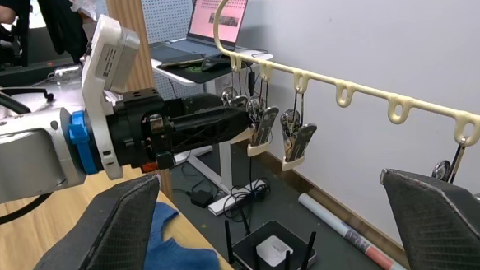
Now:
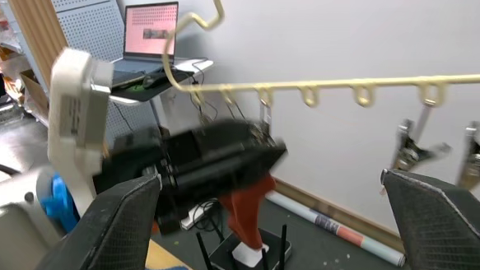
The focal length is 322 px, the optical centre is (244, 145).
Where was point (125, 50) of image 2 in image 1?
[189, 31]
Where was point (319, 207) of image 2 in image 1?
[352, 221]
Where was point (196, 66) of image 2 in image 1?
[255, 57]
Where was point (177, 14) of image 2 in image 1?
[246, 3]
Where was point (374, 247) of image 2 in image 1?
out of view
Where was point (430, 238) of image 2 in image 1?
on the gripper
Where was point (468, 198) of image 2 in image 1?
on the gripper
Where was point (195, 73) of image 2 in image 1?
[253, 64]
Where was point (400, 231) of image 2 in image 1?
on the gripper
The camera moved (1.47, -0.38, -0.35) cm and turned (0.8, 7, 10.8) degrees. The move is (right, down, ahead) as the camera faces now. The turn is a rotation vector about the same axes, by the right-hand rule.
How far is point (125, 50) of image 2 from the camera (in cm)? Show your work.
Match in image 1: (189, 31)
Lens distortion: small
With the camera's turn undone = (189, 31) rotated by (-0.8, -7, -10.8) degrees = (127, 49)
Disparity in x = 127 - 125 = 2 px, too small to triangulate
Depth by eye ≈ 144.6 cm
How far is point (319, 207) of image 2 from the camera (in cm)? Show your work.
Match in image 1: (352, 221)
Lens distortion: small
With the camera's turn undone = (352, 221) rotated by (-0.8, -7, -10.8) degrees = (322, 206)
Disparity in x = 322 - 319 = 3 px, too small to triangulate
Depth by eye ≈ 135.4 cm
